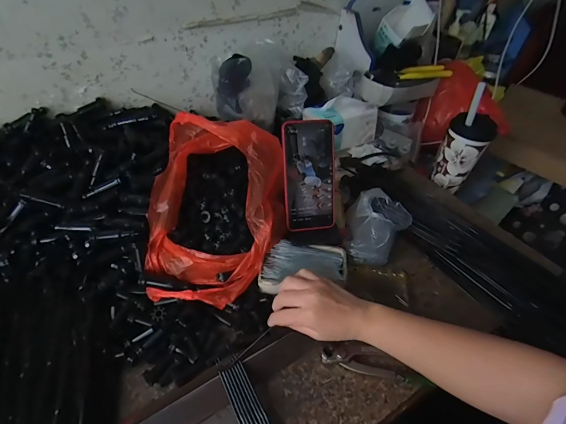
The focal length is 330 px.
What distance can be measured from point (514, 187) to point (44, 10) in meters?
1.284

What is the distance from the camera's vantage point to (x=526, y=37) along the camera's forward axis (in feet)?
3.272

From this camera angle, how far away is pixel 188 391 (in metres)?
0.374

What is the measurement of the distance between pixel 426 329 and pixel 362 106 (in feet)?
1.596

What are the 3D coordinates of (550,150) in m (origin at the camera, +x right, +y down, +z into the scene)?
(0.696, -0.160, 0.865)

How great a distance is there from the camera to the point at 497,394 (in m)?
0.330

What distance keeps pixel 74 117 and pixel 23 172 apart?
127mm

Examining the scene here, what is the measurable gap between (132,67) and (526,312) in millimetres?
769

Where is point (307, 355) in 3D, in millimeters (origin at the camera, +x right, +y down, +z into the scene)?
(31, 186, 430)

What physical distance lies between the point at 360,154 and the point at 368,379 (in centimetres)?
46.9

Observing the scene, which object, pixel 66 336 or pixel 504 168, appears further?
pixel 504 168

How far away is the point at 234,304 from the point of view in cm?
46.4

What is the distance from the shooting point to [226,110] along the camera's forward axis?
66.1cm

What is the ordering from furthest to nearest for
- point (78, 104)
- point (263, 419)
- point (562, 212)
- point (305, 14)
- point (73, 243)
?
point (562, 212) > point (305, 14) > point (78, 104) > point (73, 243) > point (263, 419)

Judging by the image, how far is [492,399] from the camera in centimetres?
33.4

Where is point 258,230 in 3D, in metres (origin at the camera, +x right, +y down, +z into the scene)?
(-0.035, 0.026, 0.469)

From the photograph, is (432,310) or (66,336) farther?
(432,310)

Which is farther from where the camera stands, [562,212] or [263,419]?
[562,212]

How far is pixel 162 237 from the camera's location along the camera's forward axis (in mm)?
468

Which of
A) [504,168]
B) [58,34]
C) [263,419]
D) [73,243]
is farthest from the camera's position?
[504,168]

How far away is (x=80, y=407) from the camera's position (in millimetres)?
355

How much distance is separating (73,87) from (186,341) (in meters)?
0.488

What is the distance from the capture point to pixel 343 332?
39.3 centimetres
